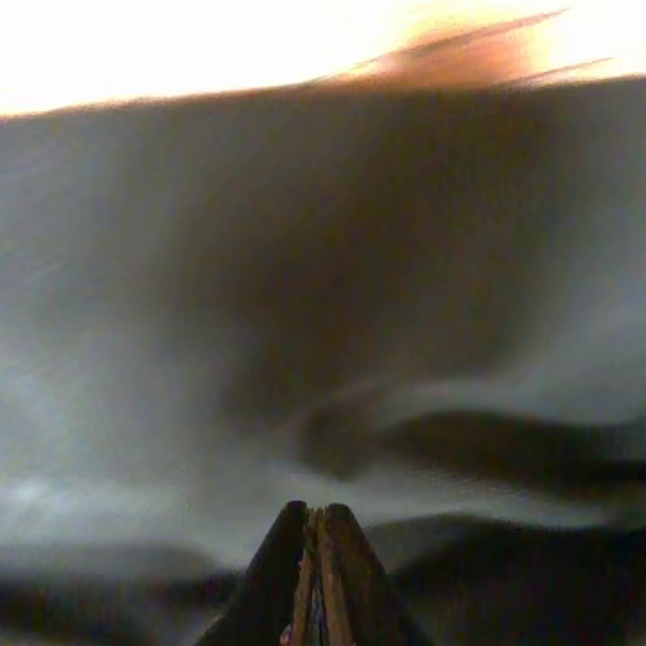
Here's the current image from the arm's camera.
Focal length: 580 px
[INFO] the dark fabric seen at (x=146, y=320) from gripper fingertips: 2.3 inches
